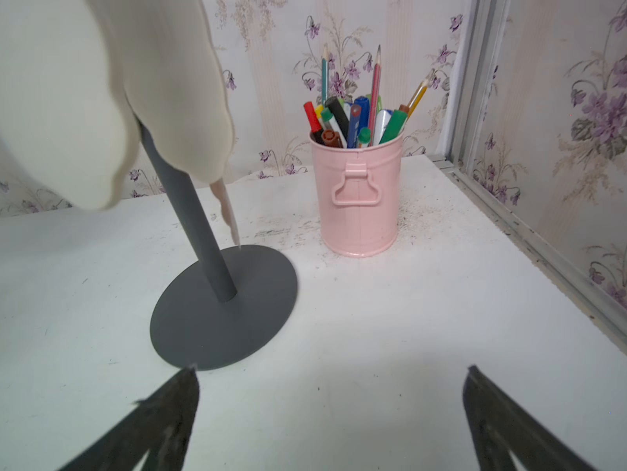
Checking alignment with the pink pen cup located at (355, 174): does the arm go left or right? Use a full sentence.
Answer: Compared with the jaws, the pink pen cup located at (355, 174) is off to the right.
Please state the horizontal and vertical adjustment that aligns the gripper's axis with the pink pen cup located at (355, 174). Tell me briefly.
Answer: It's 2.4 cm to the right and 2.9 cm up.
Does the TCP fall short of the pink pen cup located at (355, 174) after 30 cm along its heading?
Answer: No
